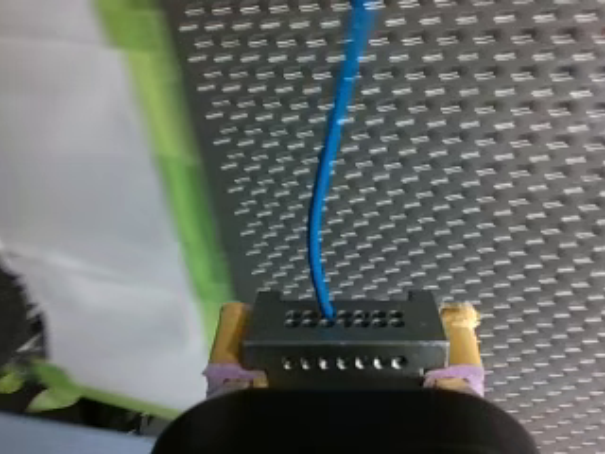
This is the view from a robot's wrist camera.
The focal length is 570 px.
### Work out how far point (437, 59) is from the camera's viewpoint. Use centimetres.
It's roughly 32.7 cm from the lens.

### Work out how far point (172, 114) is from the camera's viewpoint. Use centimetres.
It's roughly 42.7 cm from the lens.

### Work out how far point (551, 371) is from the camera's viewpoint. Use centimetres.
It's roughly 42.1 cm from the lens.

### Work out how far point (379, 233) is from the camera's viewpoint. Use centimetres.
It's roughly 41.3 cm from the lens.

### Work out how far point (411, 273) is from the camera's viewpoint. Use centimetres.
It's roughly 42.2 cm from the lens.

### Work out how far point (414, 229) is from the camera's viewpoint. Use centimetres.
It's roughly 39.8 cm from the lens.

